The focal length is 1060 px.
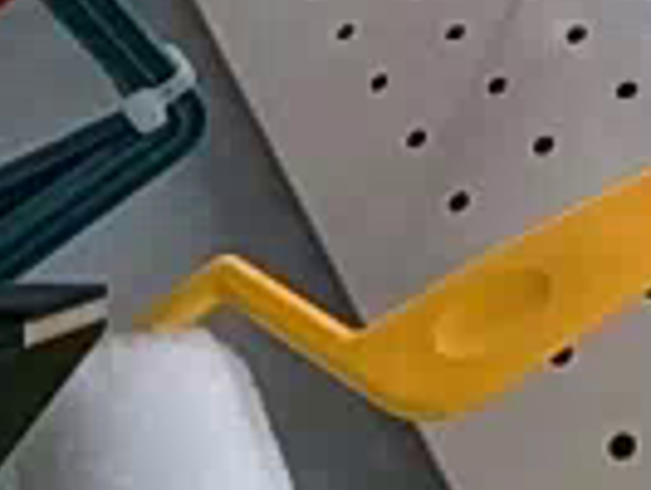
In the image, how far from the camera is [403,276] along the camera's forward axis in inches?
11.65

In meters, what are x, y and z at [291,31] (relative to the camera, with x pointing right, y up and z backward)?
(-0.011, 0.073, -0.367)

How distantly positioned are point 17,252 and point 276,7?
0.536ft

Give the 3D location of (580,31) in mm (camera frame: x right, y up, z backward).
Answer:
(78, 65, -315)

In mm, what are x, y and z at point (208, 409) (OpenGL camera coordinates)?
(-19, -27, -193)

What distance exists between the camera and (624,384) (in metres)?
0.251

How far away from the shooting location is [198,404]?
193mm

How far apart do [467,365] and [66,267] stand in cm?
24.7

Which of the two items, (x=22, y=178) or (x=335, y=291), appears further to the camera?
(x=335, y=291)

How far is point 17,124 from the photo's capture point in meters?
0.451

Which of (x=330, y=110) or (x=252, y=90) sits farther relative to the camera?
(x=252, y=90)

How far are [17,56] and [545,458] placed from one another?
315 mm

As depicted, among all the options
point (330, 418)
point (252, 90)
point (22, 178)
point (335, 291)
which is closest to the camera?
point (22, 178)

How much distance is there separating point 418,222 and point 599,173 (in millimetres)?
53

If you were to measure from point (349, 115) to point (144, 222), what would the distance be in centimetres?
9.5

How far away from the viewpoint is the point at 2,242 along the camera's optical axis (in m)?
0.245

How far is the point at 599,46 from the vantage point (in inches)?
12.02

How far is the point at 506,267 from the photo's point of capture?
0.183 meters

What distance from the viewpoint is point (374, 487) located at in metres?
0.300

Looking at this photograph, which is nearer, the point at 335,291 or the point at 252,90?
the point at 335,291

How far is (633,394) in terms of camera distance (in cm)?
24.9

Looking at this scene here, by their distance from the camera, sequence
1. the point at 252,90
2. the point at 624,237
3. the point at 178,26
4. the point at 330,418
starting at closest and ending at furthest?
the point at 624,237
the point at 330,418
the point at 252,90
the point at 178,26

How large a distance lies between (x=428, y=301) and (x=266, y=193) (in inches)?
7.63
